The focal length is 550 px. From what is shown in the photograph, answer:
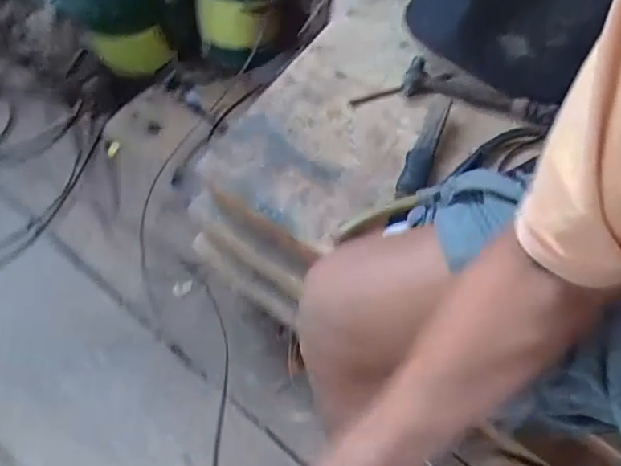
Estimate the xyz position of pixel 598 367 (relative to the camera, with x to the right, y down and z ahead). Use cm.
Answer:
(21.9, 10.2, 41.0)

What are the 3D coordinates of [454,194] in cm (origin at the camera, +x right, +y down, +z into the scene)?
(12.6, -3.3, 47.6)

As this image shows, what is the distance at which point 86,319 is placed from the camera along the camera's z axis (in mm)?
868

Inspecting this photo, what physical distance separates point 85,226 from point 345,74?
54.2 centimetres

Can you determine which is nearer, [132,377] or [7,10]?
[132,377]

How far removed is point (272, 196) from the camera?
1.969 feet

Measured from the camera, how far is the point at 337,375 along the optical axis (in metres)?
0.492

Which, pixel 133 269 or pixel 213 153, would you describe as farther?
pixel 133 269

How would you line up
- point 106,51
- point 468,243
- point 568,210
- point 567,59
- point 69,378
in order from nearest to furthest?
1. point 568,210
2. point 468,243
3. point 567,59
4. point 69,378
5. point 106,51

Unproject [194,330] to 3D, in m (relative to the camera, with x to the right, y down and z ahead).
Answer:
(-0.179, 0.152, 0.856)

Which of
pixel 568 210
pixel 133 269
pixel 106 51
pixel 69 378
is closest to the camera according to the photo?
pixel 568 210

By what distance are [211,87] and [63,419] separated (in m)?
0.703

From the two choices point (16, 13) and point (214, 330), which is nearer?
point (214, 330)

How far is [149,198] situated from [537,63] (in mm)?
675

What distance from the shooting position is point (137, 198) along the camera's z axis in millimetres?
981

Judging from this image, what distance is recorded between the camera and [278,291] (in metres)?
0.665

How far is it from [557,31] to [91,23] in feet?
2.772

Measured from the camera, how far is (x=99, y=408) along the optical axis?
2.754 ft

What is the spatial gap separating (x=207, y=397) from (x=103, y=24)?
71.0 centimetres

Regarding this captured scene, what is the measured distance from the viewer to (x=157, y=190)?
97.9cm

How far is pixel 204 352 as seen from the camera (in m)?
0.842

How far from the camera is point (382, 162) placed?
599mm

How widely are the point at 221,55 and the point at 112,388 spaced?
67.4 centimetres
